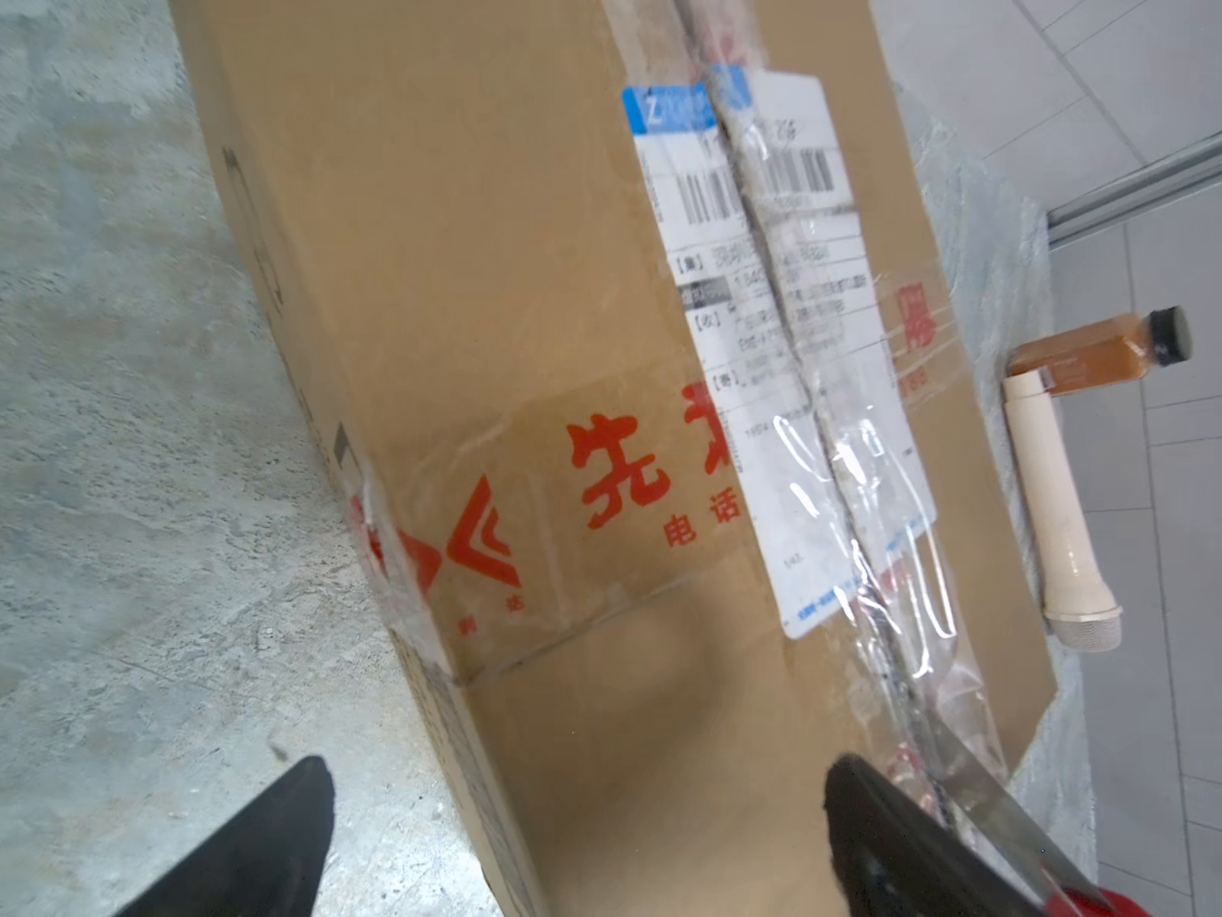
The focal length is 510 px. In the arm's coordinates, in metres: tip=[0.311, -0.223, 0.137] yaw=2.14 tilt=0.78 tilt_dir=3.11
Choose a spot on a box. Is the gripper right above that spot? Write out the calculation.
Box: pixel (431, 183)
Spot straight below the gripper: (573, 785)
Offset right in the picture: about -0.031 m
Offset up in the picture: about 0.100 m
Picture right, in the arm's axes = (cos(yaw), sin(yaw)) = (cos(2.14), sin(2.14)) = (-0.539, 0.842)
Picture up, in the arm's axes = (-sin(yaw), cos(yaw)) = (-0.842, -0.539)
Move = offset right * picture right + offset up * picture up = -0.031 * (-0.539, 0.842) + 0.100 * (-0.842, -0.539) = (-0.067, -0.080) m
Goal = tip + move = (0.311, -0.223) + (-0.067, -0.080) = (0.244, -0.303) m
Distance to move = sqrt((-0.067)^2 + (-0.080)^2) = 0.104 m
Lined up (within 0.02 m)? 0.104 >= 0.02, so no
